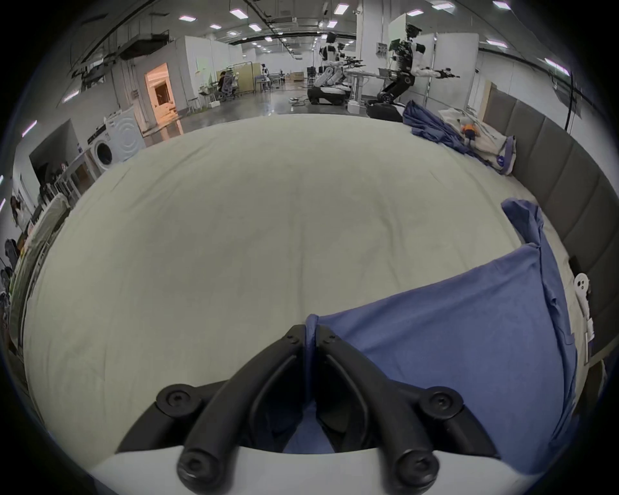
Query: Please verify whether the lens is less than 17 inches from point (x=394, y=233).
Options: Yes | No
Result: Yes
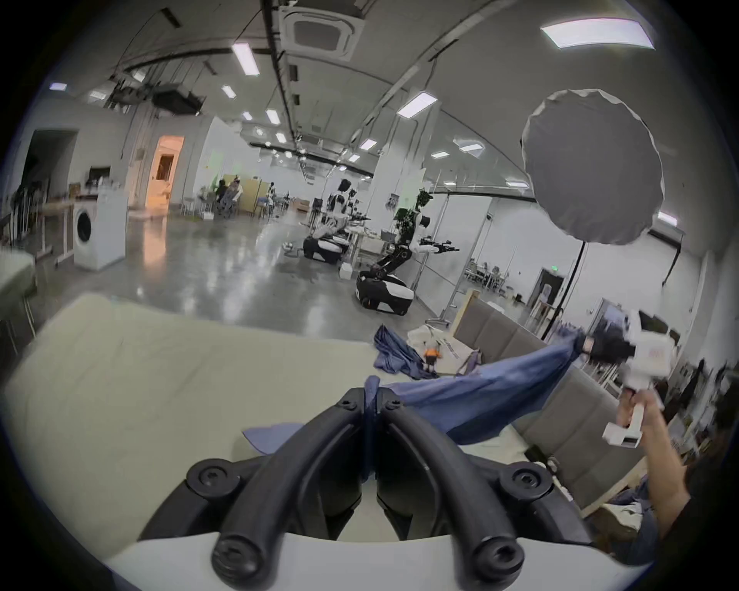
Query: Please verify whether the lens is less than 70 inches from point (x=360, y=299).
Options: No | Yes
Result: No
